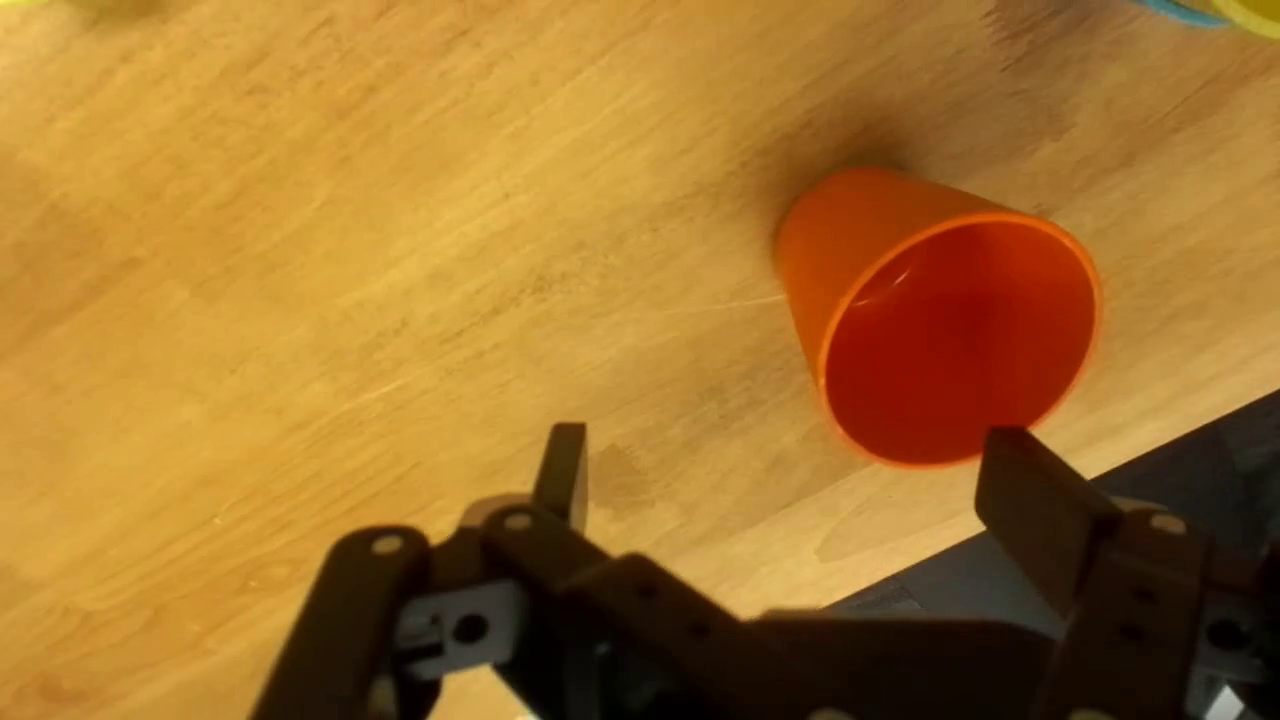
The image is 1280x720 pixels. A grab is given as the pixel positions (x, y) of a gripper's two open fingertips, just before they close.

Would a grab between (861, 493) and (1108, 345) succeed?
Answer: No

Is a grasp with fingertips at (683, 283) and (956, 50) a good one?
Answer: No

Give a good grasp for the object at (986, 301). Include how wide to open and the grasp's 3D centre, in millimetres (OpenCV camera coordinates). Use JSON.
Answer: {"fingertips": [[794, 402], [1044, 189]], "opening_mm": 90, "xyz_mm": [78, -18, 213]}

